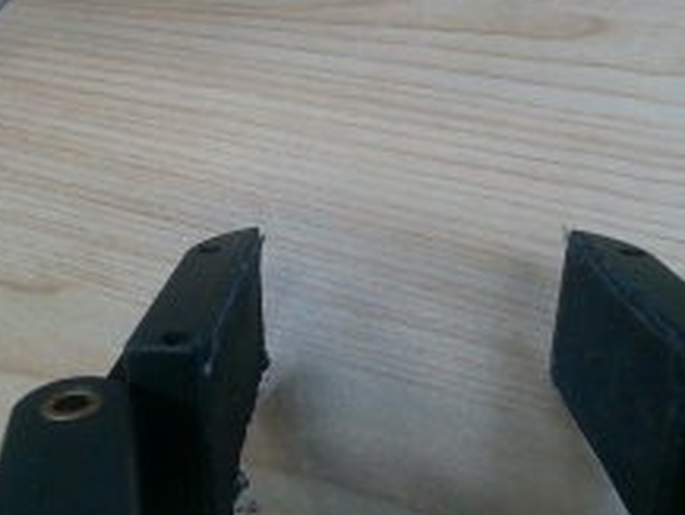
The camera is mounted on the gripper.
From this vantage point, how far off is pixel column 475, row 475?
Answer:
4.1 in, roughly.
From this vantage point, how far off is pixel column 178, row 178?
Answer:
5.4 in, roughly.
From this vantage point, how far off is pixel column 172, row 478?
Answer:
2.8 in, roughly.
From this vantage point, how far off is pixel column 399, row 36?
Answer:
6.1 in, roughly.
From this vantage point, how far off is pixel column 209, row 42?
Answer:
6.2 in, roughly.
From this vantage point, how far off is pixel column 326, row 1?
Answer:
6.4 in, roughly.
